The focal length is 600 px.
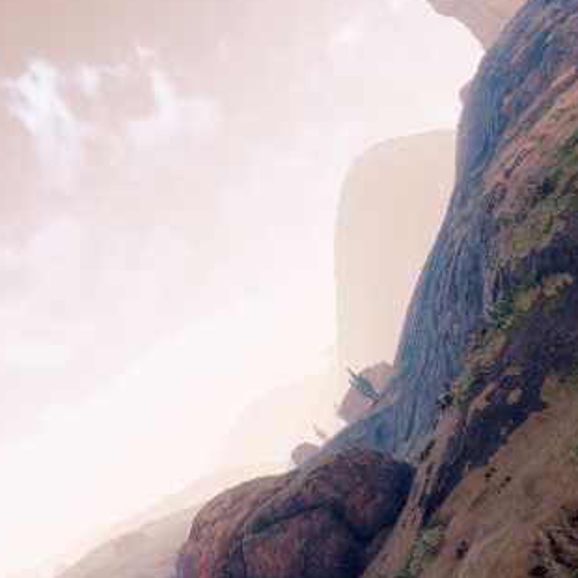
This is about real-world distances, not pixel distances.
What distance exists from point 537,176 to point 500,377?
10031mm

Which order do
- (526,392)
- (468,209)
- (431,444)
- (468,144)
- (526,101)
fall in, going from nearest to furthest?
(526,392), (431,444), (526,101), (468,209), (468,144)

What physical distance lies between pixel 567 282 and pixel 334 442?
1965 inches

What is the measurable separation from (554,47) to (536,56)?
3.77 meters

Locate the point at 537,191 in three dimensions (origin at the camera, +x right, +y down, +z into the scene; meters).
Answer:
(9.29, -3.93, 23.70)

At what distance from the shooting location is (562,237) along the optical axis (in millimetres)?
19425

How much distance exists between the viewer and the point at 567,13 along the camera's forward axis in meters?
47.3

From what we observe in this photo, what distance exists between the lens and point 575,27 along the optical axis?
4364 cm

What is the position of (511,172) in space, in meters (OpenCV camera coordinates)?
(11.75, -6.53, 33.14)

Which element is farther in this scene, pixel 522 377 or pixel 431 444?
pixel 431 444

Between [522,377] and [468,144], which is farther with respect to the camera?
[468,144]

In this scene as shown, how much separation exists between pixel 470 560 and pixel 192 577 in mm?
13804

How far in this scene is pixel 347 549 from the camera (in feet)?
66.3

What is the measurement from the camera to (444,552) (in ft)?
50.1

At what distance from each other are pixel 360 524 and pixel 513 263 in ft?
32.9

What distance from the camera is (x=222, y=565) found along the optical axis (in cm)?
2263

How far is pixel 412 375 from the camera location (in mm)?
55251

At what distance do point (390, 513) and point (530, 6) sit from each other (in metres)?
62.5

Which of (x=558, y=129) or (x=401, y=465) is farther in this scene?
(x=558, y=129)

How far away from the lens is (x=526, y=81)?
48262mm

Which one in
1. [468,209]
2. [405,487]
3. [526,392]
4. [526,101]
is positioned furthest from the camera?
[468,209]

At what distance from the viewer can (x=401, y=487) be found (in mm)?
21448

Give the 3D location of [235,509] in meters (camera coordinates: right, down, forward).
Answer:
(-2.18, 8.04, 23.91)
